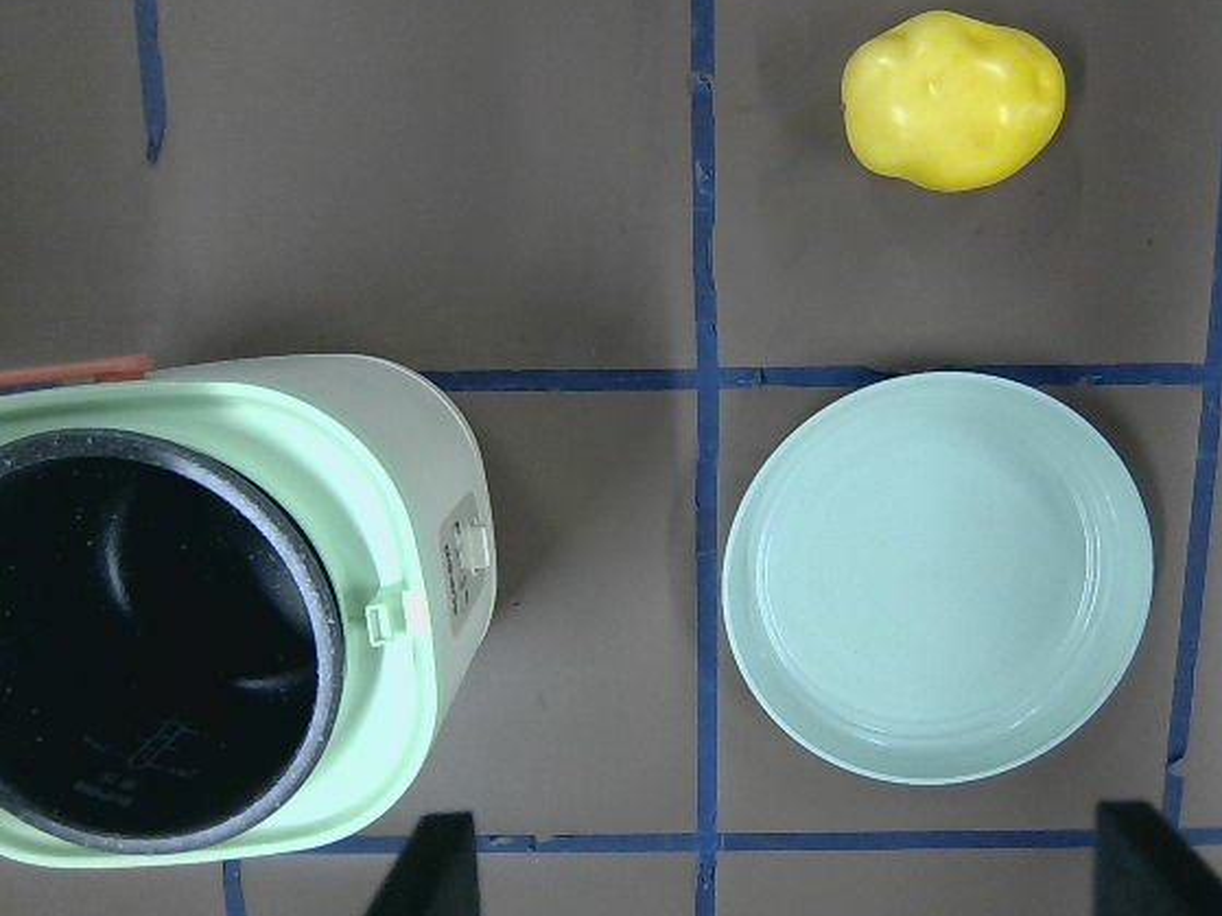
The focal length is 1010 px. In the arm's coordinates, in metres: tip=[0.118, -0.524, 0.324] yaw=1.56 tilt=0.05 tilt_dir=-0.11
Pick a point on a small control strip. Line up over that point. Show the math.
Small control strip: pixel (464, 556)
Where the gripper would land: (734, 486)
Gap right in the image: about -0.106 m
Gap up in the image: about -0.008 m
Image right, in the arm's axes = (cos(yaw), sin(yaw)) = (cos(1.56), sin(1.56)) = (0.011, 1.000)
Image up, in the arm's axes = (-sin(yaw), cos(yaw)) = (-1.000, 0.011)
Move = gap right * image right + gap up * image up = -0.106 * (0.011, 1.000) + (-0.008) * (-1.000, 0.011) = (0.007, -0.106) m
Target = tip + move = (0.118, -0.524) + (0.007, -0.106) = (0.125, -0.630) m
Distance to move = sqrt(0.007^2 + (-0.106)^2) = 0.106 m
Lined up before the move (within 0.02 m)? 0.106 >= 0.02, so no
